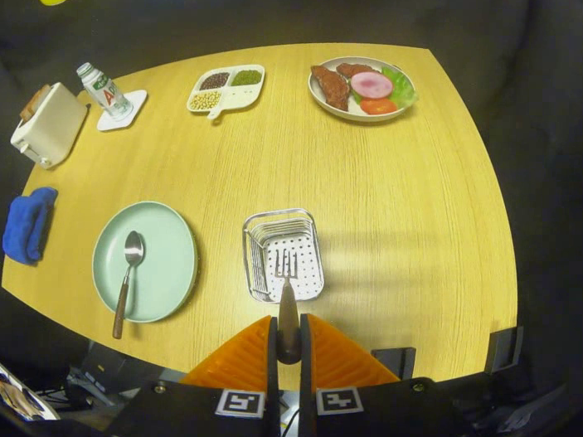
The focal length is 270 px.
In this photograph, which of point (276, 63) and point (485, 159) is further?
point (276, 63)

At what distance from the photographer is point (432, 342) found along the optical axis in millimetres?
270

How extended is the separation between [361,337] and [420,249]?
0.484 ft

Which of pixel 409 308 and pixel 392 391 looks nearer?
pixel 392 391

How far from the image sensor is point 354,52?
49.9 cm

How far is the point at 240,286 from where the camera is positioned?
1.117ft

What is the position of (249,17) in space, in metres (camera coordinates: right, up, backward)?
(-0.093, 0.527, -0.452)

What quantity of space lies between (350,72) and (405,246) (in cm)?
38.3

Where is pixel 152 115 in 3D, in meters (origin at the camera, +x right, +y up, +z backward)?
(-0.306, 0.259, -0.503)

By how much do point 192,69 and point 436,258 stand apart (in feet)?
2.299

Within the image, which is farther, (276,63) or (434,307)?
(276,63)

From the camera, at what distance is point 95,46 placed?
463mm

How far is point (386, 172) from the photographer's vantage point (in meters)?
0.371

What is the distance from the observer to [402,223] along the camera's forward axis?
1.111 ft

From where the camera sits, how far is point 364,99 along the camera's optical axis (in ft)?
1.356

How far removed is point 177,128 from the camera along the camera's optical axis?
1.548ft

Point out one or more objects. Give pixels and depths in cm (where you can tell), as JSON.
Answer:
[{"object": "wire cutlery holder", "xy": [308, 259]}, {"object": "fork", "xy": [286, 293]}, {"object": "pale green plate", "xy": [169, 235], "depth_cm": 37.7}, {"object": "spoon", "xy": [128, 276], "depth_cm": 34.1}]

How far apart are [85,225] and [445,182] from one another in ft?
2.061
